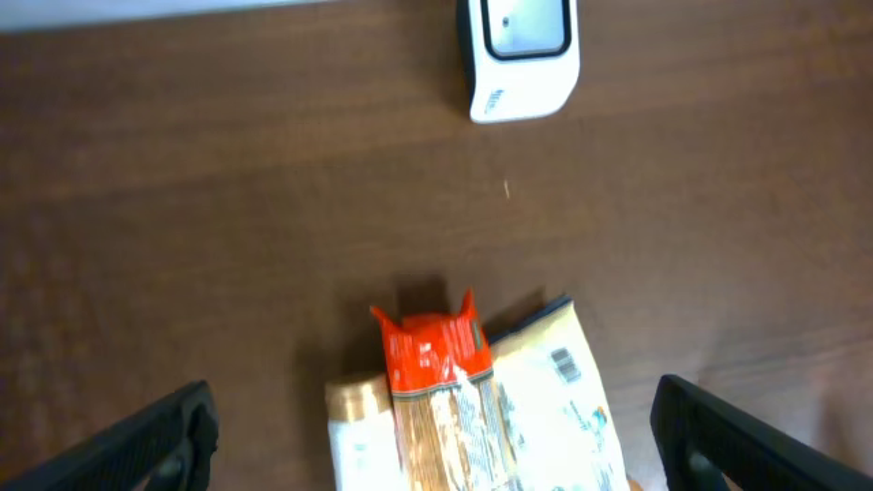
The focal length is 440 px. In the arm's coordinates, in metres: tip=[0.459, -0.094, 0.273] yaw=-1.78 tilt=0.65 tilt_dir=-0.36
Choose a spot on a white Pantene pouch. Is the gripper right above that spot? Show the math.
White Pantene pouch: at (547, 375)
Spot straight below the gripper: (398, 350)
Offset right in the image ~ 0.117 m
Offset up in the image ~ -0.019 m
Image right, in the arm's axes = (cos(yaw), sin(yaw)) = (cos(-1.78), sin(-1.78)) = (-0.208, -0.978)
Image up, in the arm's axes = (-sin(yaw), cos(yaw)) = (0.978, -0.208)
Move = offset right * image right + offset up * image up = 0.117 * (-0.208, -0.978) + (-0.019) * (0.978, -0.208) = (-0.043, -0.110) m
New position = tip + move = (0.459, -0.094) + (-0.043, -0.110) = (0.416, -0.204) m
Distance to move = sqrt((-0.043)**2 + (-0.110)**2) = 0.118 m
Lined up (within 0.02 m)? 0.118 >= 0.02, so no
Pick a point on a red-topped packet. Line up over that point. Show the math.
Red-topped packet: at (456, 456)
Spot straight below the gripper: (398, 350)
Offset right in the image ~ 0.045 m
Offset up in the image ~ -0.076 m
Image right, in the arm's axes = (cos(yaw), sin(yaw)) = (cos(-1.78), sin(-1.78)) = (-0.208, -0.978)
Image up, in the arm's axes = (-sin(yaw), cos(yaw)) = (0.978, -0.208)
Move = offset right * image right + offset up * image up = 0.045 * (-0.208, -0.978) + (-0.076) * (0.978, -0.208) = (-0.084, -0.028) m
New position = tip + move = (0.459, -0.094) + (-0.084, -0.028) = (0.375, -0.122) m
Distance to move = sqrt((-0.084)**2 + (-0.028)**2) = 0.089 m
Lined up to begin with (within 0.02 m)? 0.089 >= 0.02, so no
